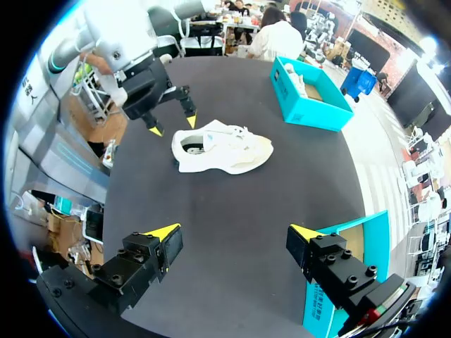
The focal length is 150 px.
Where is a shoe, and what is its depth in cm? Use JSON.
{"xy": [222, 148], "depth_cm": 34.9}
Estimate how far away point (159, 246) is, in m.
0.071
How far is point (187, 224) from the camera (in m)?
0.366
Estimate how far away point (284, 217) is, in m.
0.399
